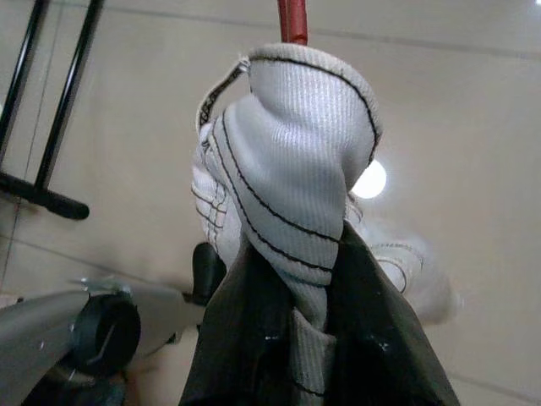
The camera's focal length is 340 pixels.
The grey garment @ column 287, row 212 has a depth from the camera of 62mm.
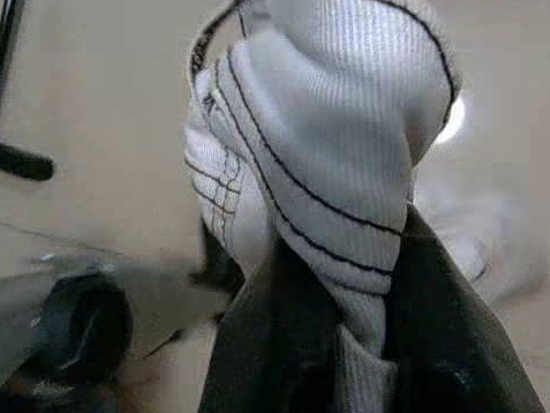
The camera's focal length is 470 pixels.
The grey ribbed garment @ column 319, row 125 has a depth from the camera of 62mm.
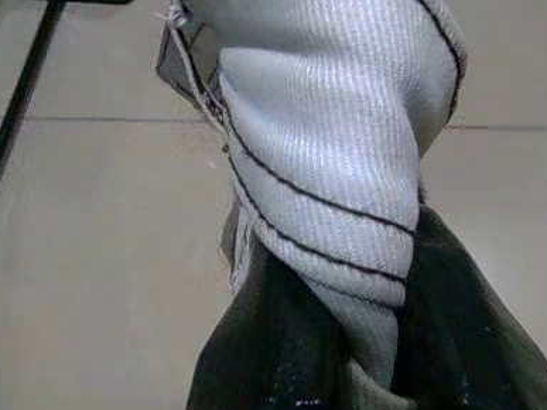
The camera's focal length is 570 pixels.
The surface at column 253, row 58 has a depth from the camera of 73mm.
